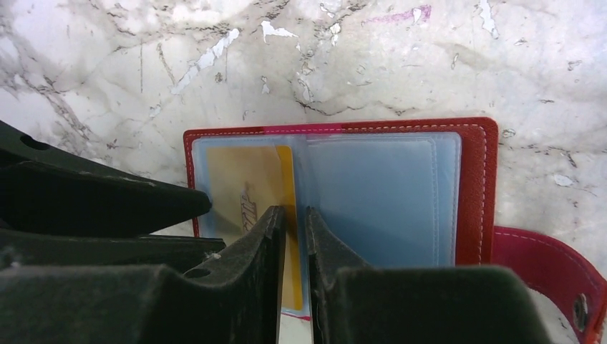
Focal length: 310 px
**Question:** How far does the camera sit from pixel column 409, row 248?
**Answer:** Approx. 13.0 cm

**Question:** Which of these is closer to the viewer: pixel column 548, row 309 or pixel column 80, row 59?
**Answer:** Pixel column 548, row 309

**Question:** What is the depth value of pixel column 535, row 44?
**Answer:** Approx. 10.1 cm

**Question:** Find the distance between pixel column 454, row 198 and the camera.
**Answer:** Approx. 12.0 cm

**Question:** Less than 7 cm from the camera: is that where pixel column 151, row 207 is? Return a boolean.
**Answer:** False

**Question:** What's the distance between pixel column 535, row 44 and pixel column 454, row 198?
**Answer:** Approx. 5.8 cm

